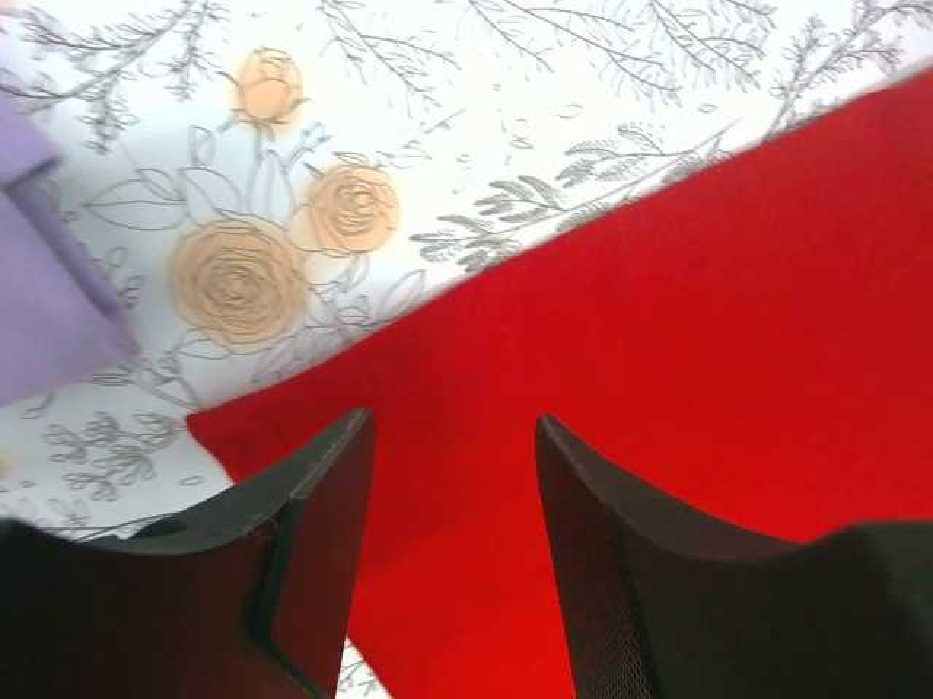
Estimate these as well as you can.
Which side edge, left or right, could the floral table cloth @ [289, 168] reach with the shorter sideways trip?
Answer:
left
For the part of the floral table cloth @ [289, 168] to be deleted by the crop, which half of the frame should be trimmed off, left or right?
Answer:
left
